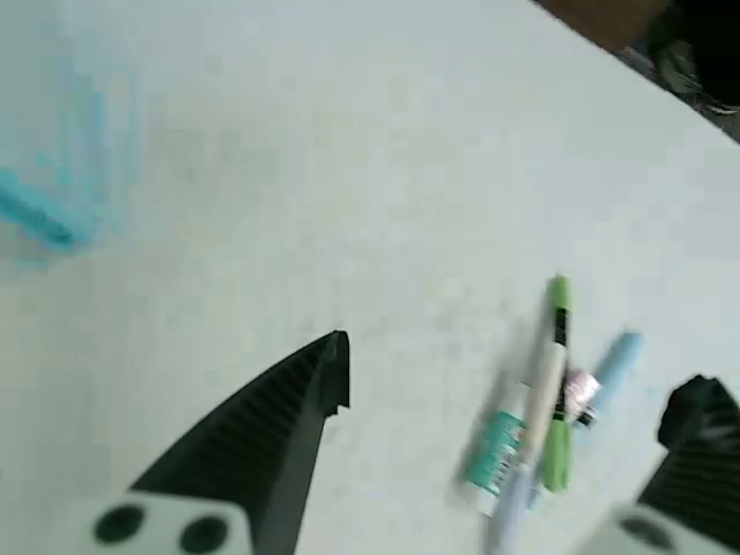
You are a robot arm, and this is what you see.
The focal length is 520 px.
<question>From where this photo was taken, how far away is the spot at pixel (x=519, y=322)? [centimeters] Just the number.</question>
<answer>36.7</answer>
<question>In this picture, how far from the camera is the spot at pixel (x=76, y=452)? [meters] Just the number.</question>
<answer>0.302</answer>
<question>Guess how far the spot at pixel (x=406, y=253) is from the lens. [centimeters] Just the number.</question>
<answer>36.1</answer>
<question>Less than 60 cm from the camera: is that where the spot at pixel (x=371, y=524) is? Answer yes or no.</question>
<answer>yes</answer>
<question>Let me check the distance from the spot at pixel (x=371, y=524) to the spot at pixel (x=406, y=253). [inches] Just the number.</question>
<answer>6.8</answer>
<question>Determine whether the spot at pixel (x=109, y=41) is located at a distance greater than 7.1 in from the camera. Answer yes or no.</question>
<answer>yes</answer>
